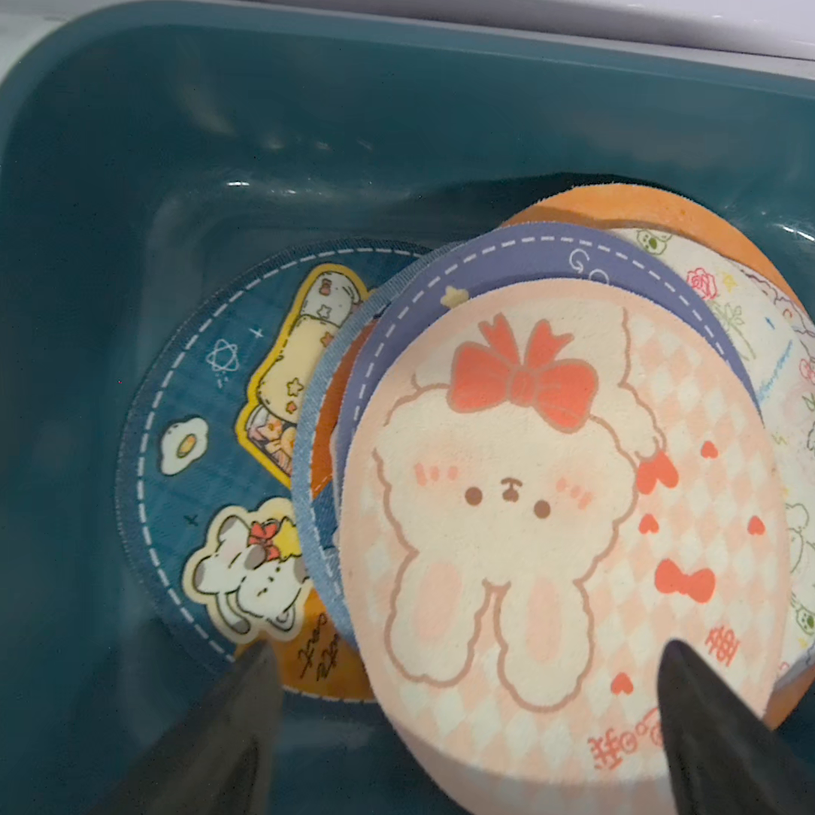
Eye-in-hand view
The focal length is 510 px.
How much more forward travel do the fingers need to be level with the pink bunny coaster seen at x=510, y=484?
Roughly 8.4 centimetres ahead of the tips.
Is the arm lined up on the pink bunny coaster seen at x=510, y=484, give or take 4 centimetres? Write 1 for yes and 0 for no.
1
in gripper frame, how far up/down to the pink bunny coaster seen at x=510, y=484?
You'd move 2.4 centimetres down.
